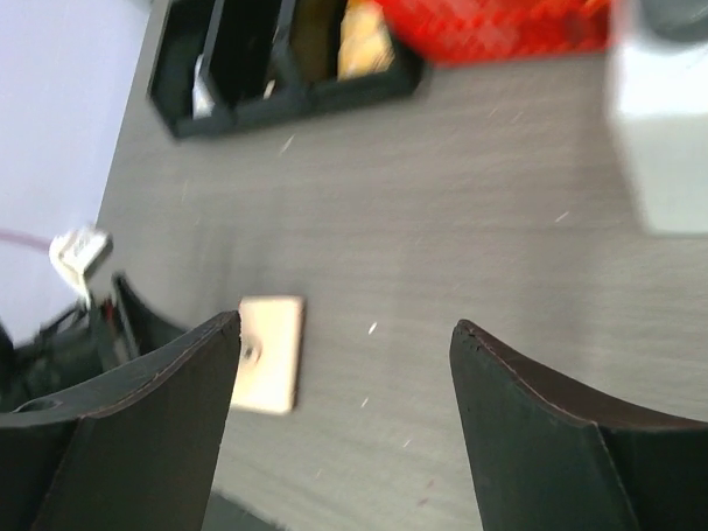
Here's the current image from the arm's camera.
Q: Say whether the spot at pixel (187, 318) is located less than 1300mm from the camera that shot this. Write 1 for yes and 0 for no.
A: 1
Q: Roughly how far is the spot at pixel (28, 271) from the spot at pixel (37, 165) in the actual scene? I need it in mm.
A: Roughly 172mm in a straight line.
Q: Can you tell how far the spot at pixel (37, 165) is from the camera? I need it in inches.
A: 28.6in from the camera.
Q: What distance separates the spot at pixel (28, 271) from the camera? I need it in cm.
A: Maybe 72.5cm.
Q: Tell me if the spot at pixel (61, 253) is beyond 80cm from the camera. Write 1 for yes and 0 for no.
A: 0
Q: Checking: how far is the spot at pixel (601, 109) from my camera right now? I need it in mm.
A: That's 313mm.
